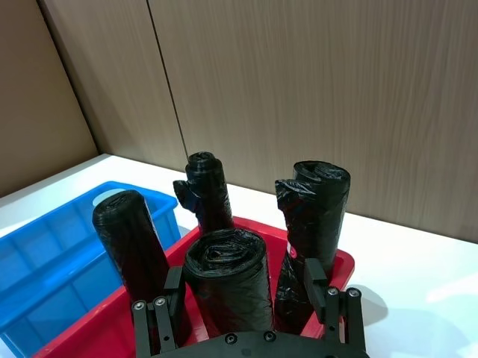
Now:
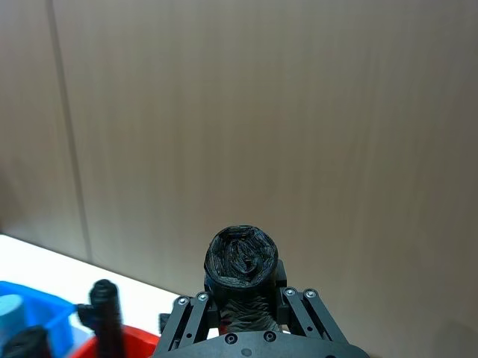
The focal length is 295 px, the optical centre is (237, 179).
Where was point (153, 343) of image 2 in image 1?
[268, 234]
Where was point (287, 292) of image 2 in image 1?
on the gripper
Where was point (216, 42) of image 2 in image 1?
out of view
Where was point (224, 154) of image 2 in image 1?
out of view
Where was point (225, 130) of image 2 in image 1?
out of view
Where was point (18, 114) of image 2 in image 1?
[102, 18]
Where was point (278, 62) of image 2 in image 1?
out of view
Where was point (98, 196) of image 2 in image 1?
[190, 92]
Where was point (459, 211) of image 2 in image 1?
out of view
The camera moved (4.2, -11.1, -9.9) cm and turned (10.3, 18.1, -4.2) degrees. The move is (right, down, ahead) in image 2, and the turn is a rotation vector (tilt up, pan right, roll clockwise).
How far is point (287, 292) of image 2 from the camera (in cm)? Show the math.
Same point in image 1: it moves with the camera, so can't triangulate
Estimated depth ≈ 14.2 cm
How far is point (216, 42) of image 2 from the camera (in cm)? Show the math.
Same point in image 1: out of view, so can't triangulate
Estimated depth ≈ 41.5 cm
